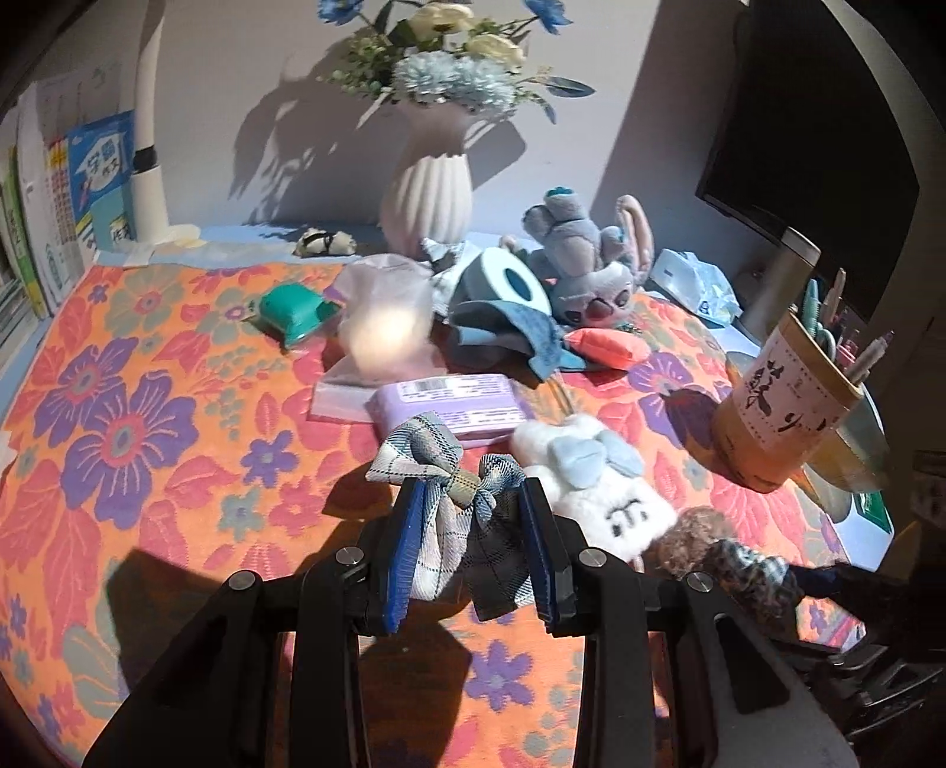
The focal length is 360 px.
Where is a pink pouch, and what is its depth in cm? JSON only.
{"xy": [606, 349], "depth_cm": 25.2}
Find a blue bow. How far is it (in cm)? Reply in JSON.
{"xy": [579, 463], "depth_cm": 16.2}
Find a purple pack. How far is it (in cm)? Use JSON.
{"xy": [449, 408], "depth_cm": 19.2}
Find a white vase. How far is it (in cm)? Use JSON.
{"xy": [425, 201], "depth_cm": 29.3}
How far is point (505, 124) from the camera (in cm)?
36.0
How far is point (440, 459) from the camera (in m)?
0.13
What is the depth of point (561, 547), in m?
0.08
